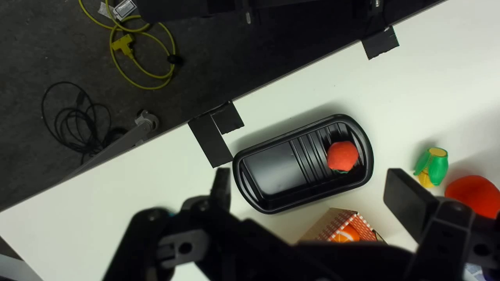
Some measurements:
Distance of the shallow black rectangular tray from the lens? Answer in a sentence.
It's about 0.583 m away.

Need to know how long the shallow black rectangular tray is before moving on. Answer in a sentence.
It measures roughly 0.261 m.

